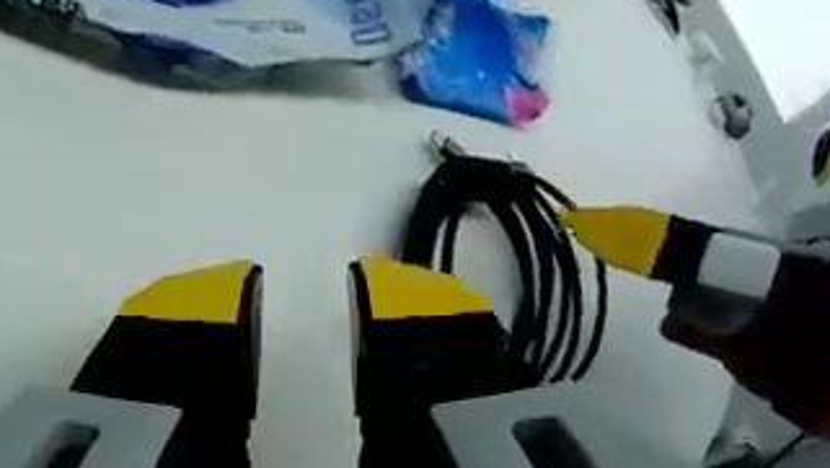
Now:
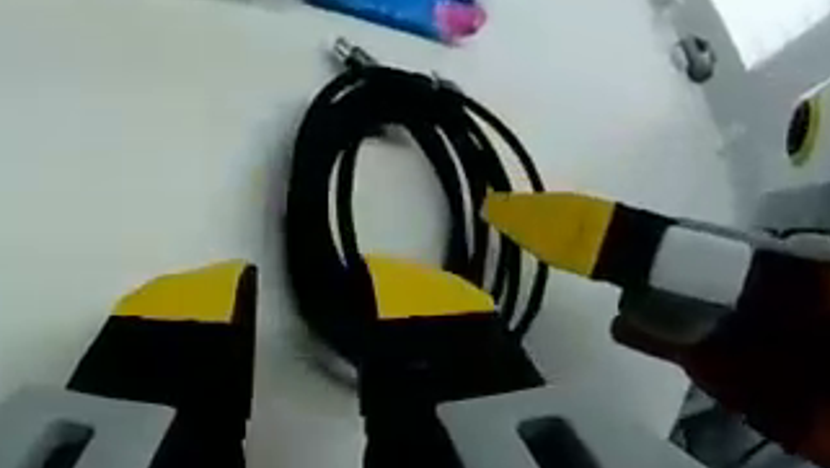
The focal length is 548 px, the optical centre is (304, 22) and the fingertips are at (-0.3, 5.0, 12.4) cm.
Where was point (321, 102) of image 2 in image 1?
[424, 191]
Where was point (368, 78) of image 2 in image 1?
[458, 166]
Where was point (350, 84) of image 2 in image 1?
[444, 172]
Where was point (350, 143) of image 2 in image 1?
[448, 223]
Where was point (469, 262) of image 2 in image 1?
[534, 323]
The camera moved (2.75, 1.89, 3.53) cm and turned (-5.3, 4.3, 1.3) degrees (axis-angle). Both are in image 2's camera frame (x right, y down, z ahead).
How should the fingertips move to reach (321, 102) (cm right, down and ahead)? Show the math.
In image 1: (424, 191)
Lens distortion: too large to triangulate
Depth ≈ 16.7 cm
Right of the camera = (x − centre x) × depth / focal length = (321 − 304) × 16.7 / 548 = 0.5 cm
Down from the camera = (y − centre y) × depth / focal length = (102 − 22) × 16.7 / 548 = 2.4 cm
From the fingertips = (right, down, depth) − fingertips = (0.5, 2.4, 16.7) − (-0.3, 5.0, 12.4) = (0.8, -2.6, 4.3) cm
Would closing now pinch that exact spot? no
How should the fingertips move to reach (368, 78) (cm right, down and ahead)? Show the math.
In image 1: (458, 166)
Lens distortion: too large to triangulate
Depth ≈ 18.4 cm
Right of the camera = (x − centre x) × depth / focal length = (368 − 304) × 18.4 / 548 = 2.1 cm
Down from the camera = (y − centre y) × depth / focal length = (78 − 22) × 18.4 / 548 = 1.9 cm
From the fingertips = (right, down, depth) − fingertips = (2.1, 1.9, 18.4) − (-0.3, 5.0, 12.4) = (2.4, -3.1, 6.0) cm
Would closing now pinch that exact spot? no
